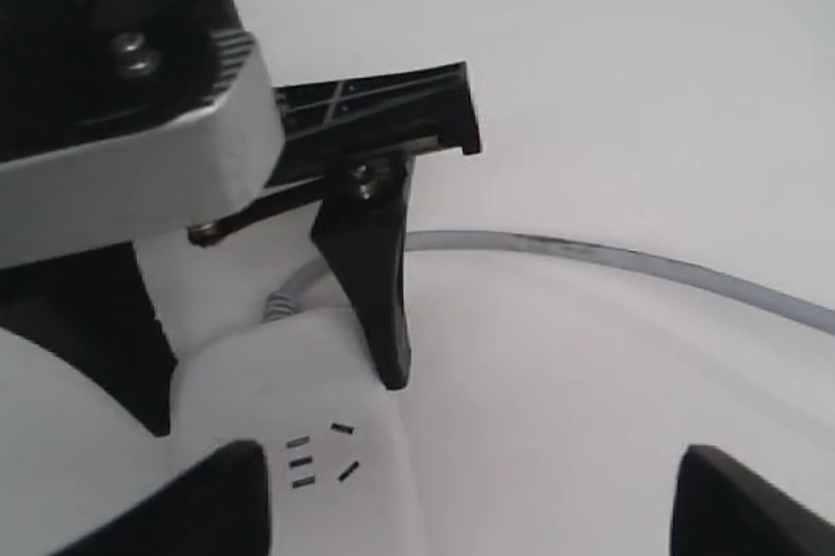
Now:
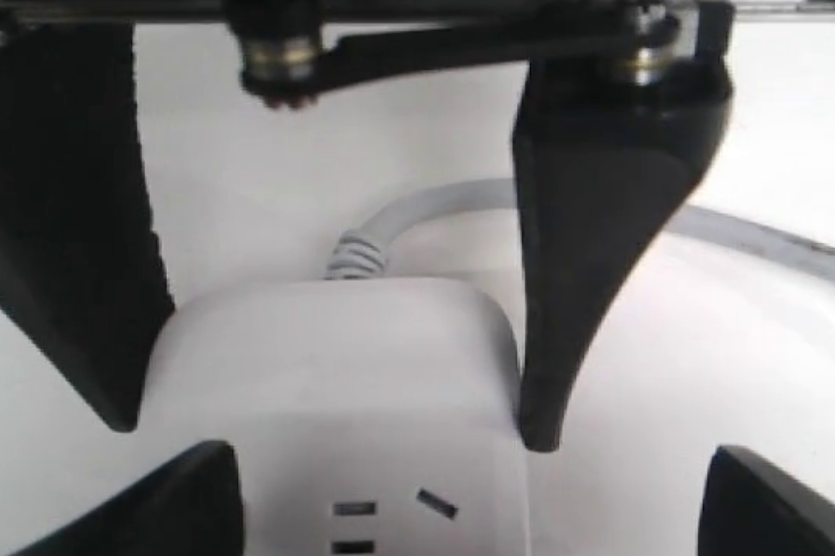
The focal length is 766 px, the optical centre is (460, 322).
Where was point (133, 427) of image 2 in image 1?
[169, 431]
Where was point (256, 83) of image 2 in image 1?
[194, 240]
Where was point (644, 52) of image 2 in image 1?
[362, 186]
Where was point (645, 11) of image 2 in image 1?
[355, 171]
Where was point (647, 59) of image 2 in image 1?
[365, 189]
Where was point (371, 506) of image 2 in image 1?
[306, 439]
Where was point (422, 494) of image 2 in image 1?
[334, 426]
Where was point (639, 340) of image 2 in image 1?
[461, 318]
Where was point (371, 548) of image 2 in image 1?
[312, 461]
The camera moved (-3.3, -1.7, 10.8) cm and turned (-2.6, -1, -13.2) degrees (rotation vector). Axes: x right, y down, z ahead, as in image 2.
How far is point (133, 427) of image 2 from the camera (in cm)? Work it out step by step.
In image 1: (169, 431)
Lens distortion: small
Without the rotation = (169, 431) rotated by (2.6, 1, 13.2) degrees = (172, 328)
Disparity in y = 328 - 427 = -99 px
Pixels from centre = 328 - 322 = 6 px
Depth = (focal length · move down - pixels from centre · move ahead) / disparity = (766 · (-1.7) - 6 · 10.8) / (-99) = (-1302.2 - 64.8) / (-99) = -1367 / (-99) = 13.8 cm
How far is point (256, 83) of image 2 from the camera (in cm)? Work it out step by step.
In image 1: (194, 240)
Lens distortion: small
Without the rotation = (194, 240) rotated by (2.6, 1, 13.2) degrees = (237, 148)
Disparity in y = 148 - 83 = 65 px
Pixels from centre = 148 - 322 = -174 px
Depth = (focal length · move down - pixels from centre · move ahead) / disparity = (766 · (-1.7) - (-174) · 10.8) / 65 = (-1302.2 - (-1879.2)) / 65 = 577 / 65 = 8.9 cm
